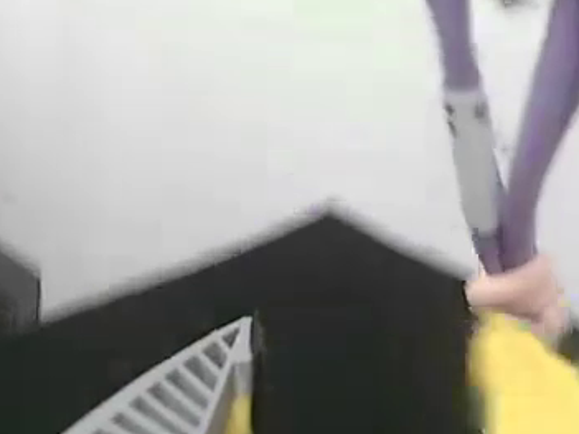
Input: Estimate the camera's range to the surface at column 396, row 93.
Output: 86.2 cm
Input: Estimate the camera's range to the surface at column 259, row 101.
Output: 102.3 cm
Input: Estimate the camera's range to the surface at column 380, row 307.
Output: 67.8 cm
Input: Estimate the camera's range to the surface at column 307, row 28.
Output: 92.7 cm
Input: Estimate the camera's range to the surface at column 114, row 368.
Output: 57.1 cm
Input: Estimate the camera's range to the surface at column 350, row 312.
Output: 66.5 cm
